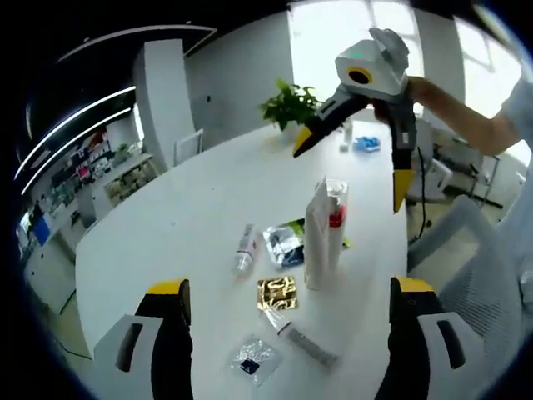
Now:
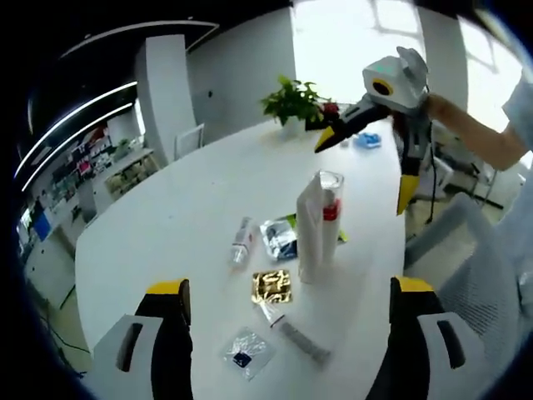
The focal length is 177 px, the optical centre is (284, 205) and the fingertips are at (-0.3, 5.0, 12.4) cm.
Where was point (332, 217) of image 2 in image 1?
[337, 223]
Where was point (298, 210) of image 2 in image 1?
[306, 218]
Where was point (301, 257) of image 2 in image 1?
[307, 264]
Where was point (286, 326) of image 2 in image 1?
[293, 333]
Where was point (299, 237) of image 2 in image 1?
[306, 244]
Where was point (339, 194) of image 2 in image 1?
[344, 201]
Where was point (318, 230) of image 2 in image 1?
[325, 237]
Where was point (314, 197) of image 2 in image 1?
[321, 205]
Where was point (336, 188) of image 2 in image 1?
[342, 195]
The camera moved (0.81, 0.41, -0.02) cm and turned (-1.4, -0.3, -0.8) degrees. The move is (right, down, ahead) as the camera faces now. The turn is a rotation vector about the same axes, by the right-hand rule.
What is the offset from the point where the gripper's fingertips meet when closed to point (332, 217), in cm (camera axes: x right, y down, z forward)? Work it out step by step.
In image 1: (337, 223)
Lens distortion: small
With the camera's turn undone = (337, 223) rotated by (1.4, 0.3, 0.8) degrees = (338, 219)
Parallax in x = 338 - 332 = 6 px, too small to triangulate
Depth by eye ≈ 21.5 cm
Right of the camera ≈ 6.0 cm
Down from the camera ≈ 1.5 cm
From the fingertips = (right, down, depth) - fingertips = (6.0, 1.5, 21.5) - (-0.3, 5.0, 12.4) = (6.3, -3.5, 9.1) cm
Between the fingers? no
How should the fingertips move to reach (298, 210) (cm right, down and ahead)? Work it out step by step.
In image 1: (306, 218)
Lens distortion: small
With the camera's turn undone = (306, 218) rotated by (1.4, 0.3, 0.8) degrees = (307, 214)
Parallax in x = 307 - 298 = 9 px, too small to triangulate
Depth by eye ≈ 15.0 cm
Right of the camera = (x - centre x) · depth / focal length = (298 - 284) · 15.0 / 177 = 1.2 cm
Down from the camera = (y - centre y) · depth / focal length = (210 - 205) · 15.0 / 177 = 0.4 cm
From the fingertips = (right, down, depth) - fingertips = (1.2, 0.4, 15.0) - (-0.3, 5.0, 12.4) = (1.5, -4.6, 2.6) cm
Between the fingers? no
